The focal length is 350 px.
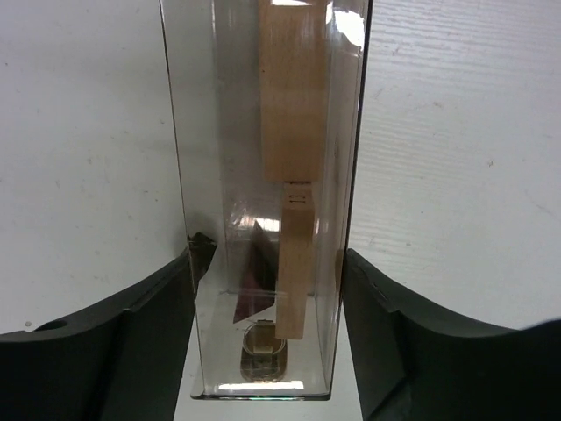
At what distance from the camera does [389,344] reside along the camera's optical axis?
0.081m

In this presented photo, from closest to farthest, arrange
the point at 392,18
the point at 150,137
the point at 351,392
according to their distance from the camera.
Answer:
the point at 392,18 < the point at 150,137 < the point at 351,392

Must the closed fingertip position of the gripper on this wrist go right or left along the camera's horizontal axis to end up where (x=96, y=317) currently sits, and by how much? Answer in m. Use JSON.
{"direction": "left", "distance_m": 0.038}

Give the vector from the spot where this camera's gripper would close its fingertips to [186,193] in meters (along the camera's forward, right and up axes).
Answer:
(0.052, -0.050, 0.031)

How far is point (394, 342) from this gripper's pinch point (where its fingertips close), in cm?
7.9

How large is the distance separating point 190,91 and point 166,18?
0.113ft

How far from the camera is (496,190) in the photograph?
0.201 metres

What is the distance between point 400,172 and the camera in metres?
0.196

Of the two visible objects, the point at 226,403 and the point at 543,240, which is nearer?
the point at 543,240

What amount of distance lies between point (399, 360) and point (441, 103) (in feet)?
0.493

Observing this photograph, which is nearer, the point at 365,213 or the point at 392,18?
the point at 392,18

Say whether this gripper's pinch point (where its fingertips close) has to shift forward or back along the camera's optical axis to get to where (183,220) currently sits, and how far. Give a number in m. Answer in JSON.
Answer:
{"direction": "forward", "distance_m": 0.061}

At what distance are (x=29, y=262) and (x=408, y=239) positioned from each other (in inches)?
9.67

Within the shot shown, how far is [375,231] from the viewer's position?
213 mm

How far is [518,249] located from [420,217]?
7.0 cm

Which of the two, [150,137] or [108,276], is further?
[108,276]

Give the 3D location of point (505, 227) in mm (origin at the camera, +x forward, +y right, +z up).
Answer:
(211, 137, -9)

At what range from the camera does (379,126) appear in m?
0.186

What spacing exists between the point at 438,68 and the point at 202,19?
119 mm

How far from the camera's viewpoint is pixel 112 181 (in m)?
0.201

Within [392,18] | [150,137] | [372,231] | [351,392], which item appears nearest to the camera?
[392,18]

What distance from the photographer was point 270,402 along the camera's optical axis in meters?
0.282

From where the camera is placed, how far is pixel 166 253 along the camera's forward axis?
22.1 centimetres

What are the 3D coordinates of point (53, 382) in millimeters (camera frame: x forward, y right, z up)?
(57, -38, -28)

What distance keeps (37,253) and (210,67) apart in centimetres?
16.6

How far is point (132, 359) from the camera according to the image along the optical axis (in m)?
0.083

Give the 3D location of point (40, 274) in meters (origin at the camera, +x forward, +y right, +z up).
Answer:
(0.229, -0.162, -0.041)
